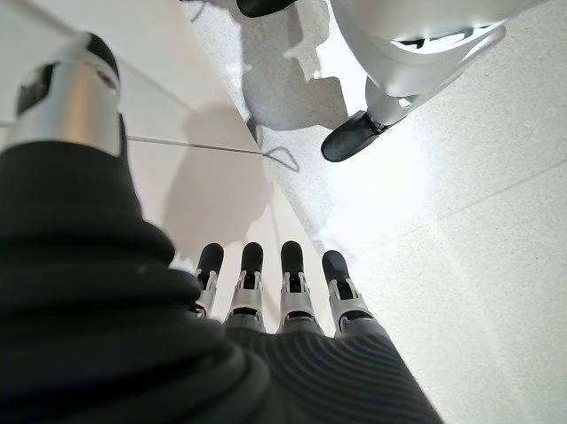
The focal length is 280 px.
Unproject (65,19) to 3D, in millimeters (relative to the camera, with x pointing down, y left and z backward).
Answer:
(-112, 126, -151)

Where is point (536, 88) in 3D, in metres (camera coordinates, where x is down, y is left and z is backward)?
(-0.232, -0.466, -0.546)

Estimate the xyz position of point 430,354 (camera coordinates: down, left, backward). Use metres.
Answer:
(0.298, -0.307, -0.641)

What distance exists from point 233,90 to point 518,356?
31.93 inches

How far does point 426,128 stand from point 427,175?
0.10m

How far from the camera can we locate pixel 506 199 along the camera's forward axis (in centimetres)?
58.9

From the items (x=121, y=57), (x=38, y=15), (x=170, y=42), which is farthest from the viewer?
(x=170, y=42)

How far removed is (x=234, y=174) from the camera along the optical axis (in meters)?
0.31

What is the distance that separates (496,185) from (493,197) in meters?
0.02

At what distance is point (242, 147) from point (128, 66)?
0.713 feet

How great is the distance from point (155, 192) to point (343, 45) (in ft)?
1.85

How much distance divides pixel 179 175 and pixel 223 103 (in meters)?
0.28

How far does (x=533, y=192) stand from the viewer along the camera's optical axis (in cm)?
58.2

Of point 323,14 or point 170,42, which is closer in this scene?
point 170,42

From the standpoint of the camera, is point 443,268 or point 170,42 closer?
point 170,42

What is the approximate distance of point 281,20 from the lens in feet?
1.87

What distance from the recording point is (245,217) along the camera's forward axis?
0.28m

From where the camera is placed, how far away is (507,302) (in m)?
0.62

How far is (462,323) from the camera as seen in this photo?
0.63m

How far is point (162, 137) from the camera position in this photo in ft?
0.63

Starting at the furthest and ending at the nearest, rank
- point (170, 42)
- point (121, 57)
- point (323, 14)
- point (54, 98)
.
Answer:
point (323, 14) > point (170, 42) > point (121, 57) > point (54, 98)

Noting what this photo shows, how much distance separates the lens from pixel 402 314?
0.64m
